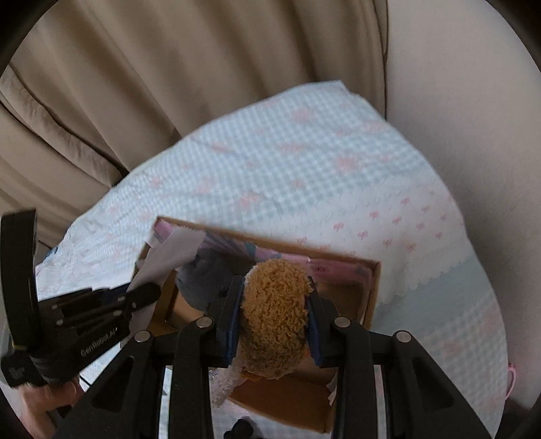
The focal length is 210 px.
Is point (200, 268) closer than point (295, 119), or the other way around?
point (200, 268)

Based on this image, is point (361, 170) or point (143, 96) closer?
point (361, 170)

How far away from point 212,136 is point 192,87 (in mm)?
232

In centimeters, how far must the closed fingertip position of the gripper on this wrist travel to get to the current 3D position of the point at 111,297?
14.4

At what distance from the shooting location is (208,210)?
385 millimetres

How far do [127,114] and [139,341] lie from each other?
27.61 inches

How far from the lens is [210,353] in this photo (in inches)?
2.44

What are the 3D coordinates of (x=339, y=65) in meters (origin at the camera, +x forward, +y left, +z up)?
(0.462, -0.215, 0.510)

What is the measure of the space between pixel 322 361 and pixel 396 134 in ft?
1.42

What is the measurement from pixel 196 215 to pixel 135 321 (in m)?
0.27

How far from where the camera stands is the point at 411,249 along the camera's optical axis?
0.23m

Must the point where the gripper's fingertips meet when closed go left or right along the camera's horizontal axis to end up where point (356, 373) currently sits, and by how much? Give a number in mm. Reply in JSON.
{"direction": "right", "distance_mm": 25}

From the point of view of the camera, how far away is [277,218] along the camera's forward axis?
1.085ft

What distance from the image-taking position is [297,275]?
0.10m

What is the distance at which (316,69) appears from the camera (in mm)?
492

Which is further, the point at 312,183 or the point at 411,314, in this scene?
the point at 312,183

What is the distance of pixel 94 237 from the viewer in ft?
1.74

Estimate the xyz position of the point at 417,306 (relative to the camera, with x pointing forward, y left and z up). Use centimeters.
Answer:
(20.1, -18.6, -9.7)

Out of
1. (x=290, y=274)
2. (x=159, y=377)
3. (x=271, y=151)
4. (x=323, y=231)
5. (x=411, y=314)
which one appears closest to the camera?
(x=159, y=377)

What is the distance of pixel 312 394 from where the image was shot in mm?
162

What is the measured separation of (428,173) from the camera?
27.0 centimetres

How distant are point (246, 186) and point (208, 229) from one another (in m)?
0.17

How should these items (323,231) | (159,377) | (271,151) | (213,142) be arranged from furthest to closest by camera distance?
(213,142) > (271,151) > (323,231) > (159,377)

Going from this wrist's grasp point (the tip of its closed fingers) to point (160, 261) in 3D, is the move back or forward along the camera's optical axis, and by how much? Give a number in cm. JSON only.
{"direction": "forward", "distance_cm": 5.2}

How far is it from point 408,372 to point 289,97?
20.59 inches

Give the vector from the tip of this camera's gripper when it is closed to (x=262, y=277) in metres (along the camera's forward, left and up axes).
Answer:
(-0.029, 0.005, 0.013)

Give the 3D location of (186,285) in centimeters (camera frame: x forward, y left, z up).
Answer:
(23.9, 10.5, -7.0)
